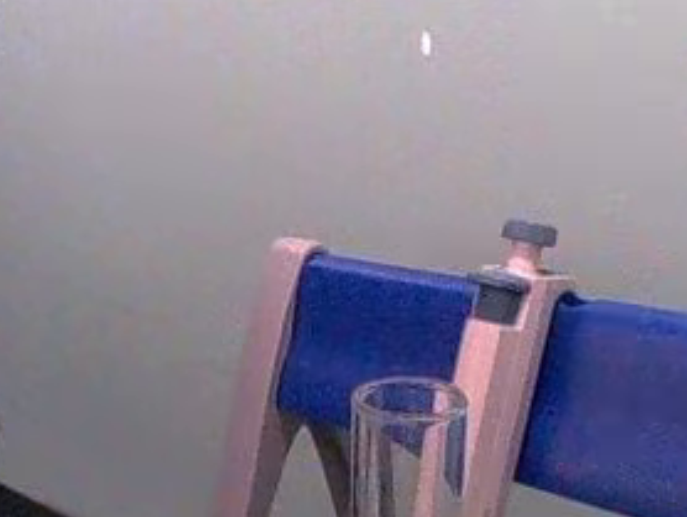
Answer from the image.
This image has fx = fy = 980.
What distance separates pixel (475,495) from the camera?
Along the camera's viewing axis, pixel (475,495) is 32.2 cm out.
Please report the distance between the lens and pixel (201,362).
Pixel (201,362) lies at roughly 65.2 cm from the camera.
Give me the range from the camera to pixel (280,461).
From where the picture was taken, pixel (280,461) is about 42.6 cm away.
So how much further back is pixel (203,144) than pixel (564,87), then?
Depth-wise, pixel (203,144) exceeds pixel (564,87) by 16.9 cm.
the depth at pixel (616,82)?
From the lens, pixel (616,82) is about 43.4 cm away.
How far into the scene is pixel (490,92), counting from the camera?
The range from the camera to pixel (490,92) is 47.8 cm.
